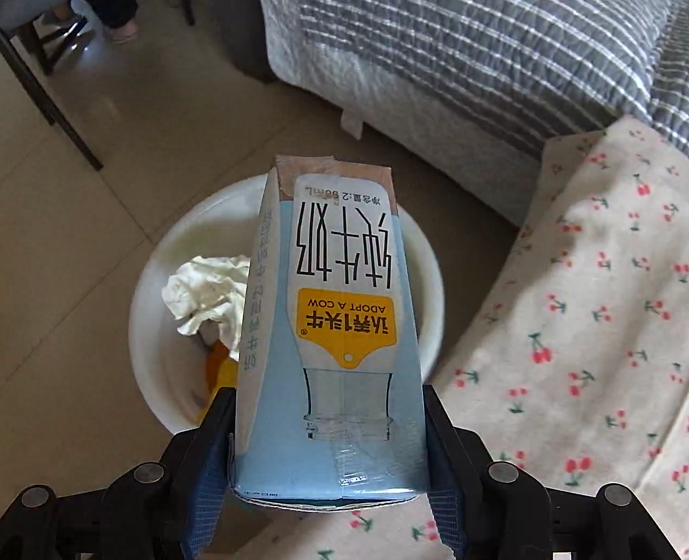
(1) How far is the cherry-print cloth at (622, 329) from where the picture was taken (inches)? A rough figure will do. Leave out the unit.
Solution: 7
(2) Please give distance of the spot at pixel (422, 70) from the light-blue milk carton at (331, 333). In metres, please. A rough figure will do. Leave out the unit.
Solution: 0.40
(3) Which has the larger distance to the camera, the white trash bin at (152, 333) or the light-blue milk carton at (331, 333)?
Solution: white trash bin
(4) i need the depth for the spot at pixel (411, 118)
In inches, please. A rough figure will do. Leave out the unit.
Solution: 19
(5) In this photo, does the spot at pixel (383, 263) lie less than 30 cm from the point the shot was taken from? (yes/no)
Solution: yes
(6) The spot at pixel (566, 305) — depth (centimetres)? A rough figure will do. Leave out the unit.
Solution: 19
